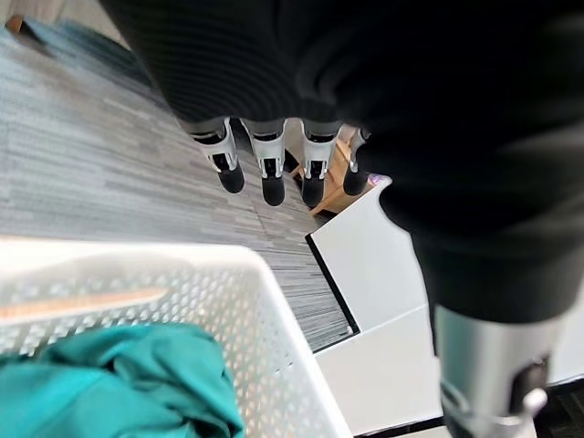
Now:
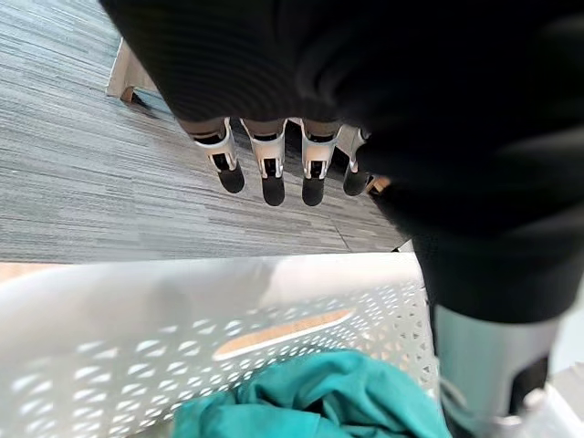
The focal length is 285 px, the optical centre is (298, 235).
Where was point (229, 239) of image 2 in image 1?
[127, 206]
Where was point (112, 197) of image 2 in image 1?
out of view
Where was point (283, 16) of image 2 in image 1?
on the gripper
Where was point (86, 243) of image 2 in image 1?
out of view
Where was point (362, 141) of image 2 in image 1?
on the gripper
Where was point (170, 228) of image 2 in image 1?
[52, 187]
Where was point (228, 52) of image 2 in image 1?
on the gripper
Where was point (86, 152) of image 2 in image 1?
out of view
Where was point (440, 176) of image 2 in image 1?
on the gripper
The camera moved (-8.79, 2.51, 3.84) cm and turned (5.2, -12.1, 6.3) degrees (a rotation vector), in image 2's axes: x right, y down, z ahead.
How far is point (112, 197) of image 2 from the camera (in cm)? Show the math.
In image 1: out of view, so can't triangulate
Depth by eye ≈ 63.9 cm
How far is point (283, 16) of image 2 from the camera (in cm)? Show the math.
In image 1: it moves with the camera, so can't triangulate
Depth by eye ≈ 5.0 cm
